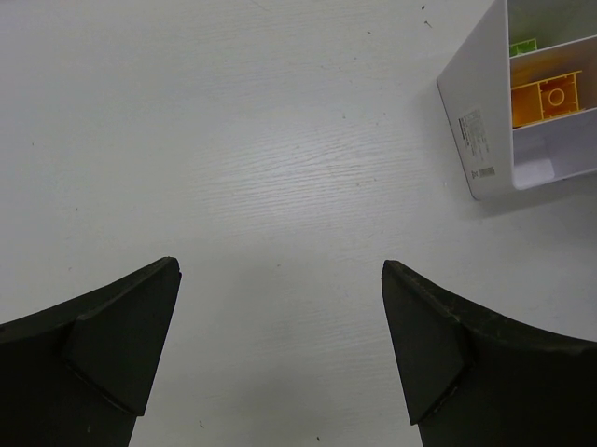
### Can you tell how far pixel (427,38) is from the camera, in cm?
39.5

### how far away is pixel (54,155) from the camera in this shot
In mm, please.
386

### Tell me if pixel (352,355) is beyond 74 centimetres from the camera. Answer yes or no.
No.

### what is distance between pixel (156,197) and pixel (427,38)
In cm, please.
33.9

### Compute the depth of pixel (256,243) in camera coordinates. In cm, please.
37.6

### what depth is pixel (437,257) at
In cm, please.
37.5

